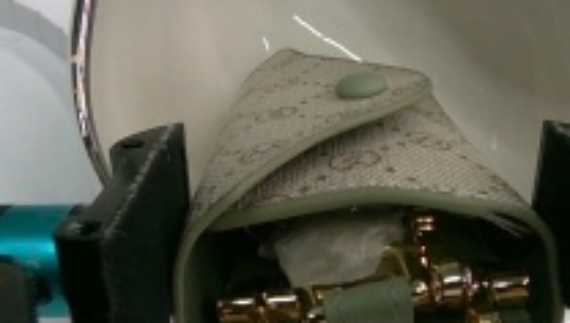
the spot at 124,286 camera distance: 75 millimeters
distance camera to the spot at 195,239: 92 millimeters
nearer the camera, the spot at 12,190 or the spot at 204,20: The spot at 204,20
farther from camera (the spot at 557,28 vs the spot at 349,286): The spot at 557,28
